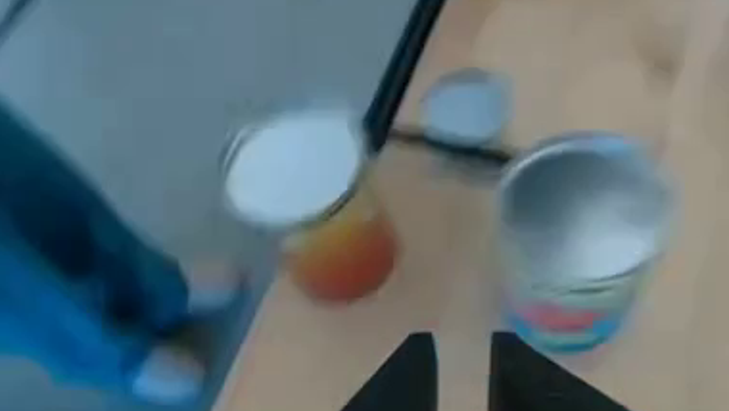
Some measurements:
For the fingertips to be even with the can, the arm must advance 139 mm.
The horizontal offset in the image from the tool tip to the can is 58 mm right.
